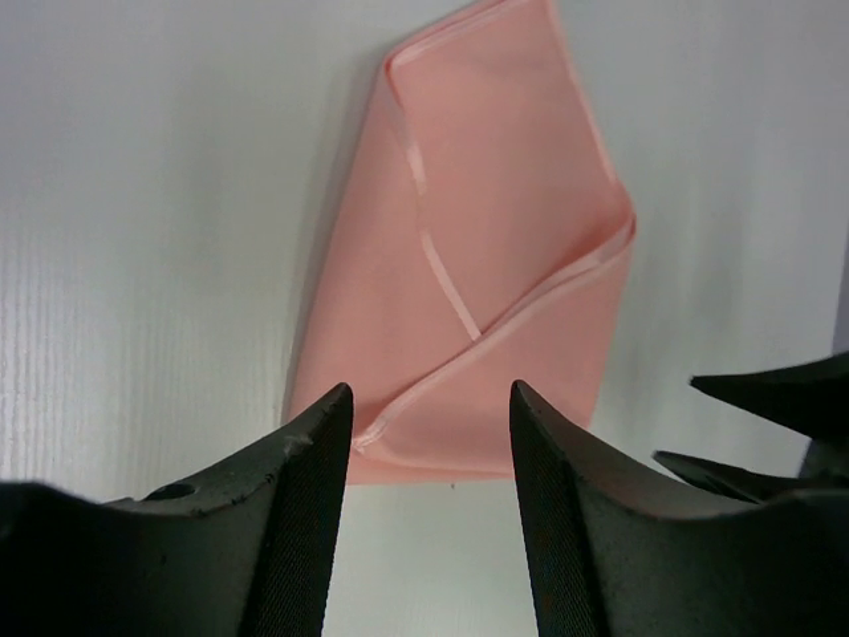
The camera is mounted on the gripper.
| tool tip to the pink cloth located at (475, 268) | 207 millimeters |
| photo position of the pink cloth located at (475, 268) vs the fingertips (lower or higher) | higher |
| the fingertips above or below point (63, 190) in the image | below |
